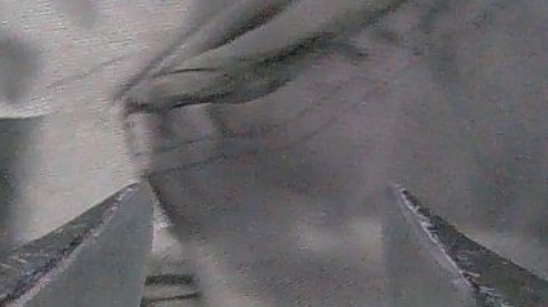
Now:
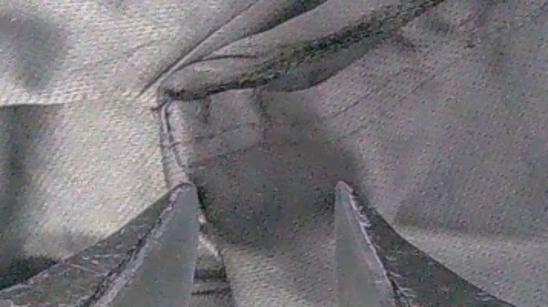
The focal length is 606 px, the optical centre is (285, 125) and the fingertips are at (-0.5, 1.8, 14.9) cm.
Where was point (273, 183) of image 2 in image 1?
[234, 189]
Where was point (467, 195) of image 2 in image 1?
[425, 198]
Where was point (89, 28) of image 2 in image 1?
[61, 46]
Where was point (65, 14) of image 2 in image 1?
[39, 34]
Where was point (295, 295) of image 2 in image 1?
[264, 297]
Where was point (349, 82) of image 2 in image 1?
[301, 90]
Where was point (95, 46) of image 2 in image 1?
[67, 63]
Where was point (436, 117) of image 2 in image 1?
[389, 122]
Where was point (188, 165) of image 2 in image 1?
[152, 173]
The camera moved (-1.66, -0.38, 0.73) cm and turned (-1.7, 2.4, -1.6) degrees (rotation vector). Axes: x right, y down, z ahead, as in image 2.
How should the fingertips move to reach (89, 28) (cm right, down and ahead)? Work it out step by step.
Match in image 1: (61, 46)
Lens distortion: small
Without the rotation = (61, 46) rotated by (1.7, -2.4, 1.6) degrees = (33, 19)
Parallax in x = 33 - 89 = -56 px
Pixels from centre = 33 - 285 = -252 px
Depth = (focal length * move right - pixels from centre * move ahead) / parallax = (606 * (-1.66) - (-252) * 0.73) / (-56) = (-1005.96 - (-183.96)) / (-56) = -822 / (-56) = 14.7 cm
Right of the camera = (x - centre x) * depth / focal length = (89 - 285) * 14.7 / 606 = -4.8 cm
Down from the camera = (y - centre y) * depth / focal length = (28 - 125) * 14.7 / 606 = -2.4 cm
From the fingertips = (right, down, depth) - fingertips = (-4.8, -2.4, 14.7) - (-0.5, 1.8, 14.9) = (-4.3, -4.2, -0.2) cm
Between the fingers? no
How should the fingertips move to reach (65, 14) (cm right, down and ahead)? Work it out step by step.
Match in image 1: (39, 34)
Lens distortion: small
Without the rotation = (39, 34) rotated by (1.7, -2.4, 1.6) degrees = (11, 6)
Parallax in x = 11 - 65 = -54 px
Pixels from centre = 11 - 285 = -274 px
Depth = (focal length * move right - pixels from centre * move ahead) / parallax = (606 * (-1.66) - (-274) * 0.73) / (-54) = (-1005.96 - (-200.02)) / (-54) = -805.94 / (-54) = 14.9 cm
Right of the camera = (x - centre x) * depth / focal length = (65 - 285) * 14.9 / 606 = -5.4 cm
Down from the camera = (y - centre y) * depth / focal length = (14 - 125) * 14.9 / 606 = -2.7 cm
From the fingertips = (right, down, depth) - fingertips = (-5.4, -2.7, 14.9) - (-0.5, 1.8, 14.9) = (-4.9, -4.5, 0.0) cm
Between the fingers? no
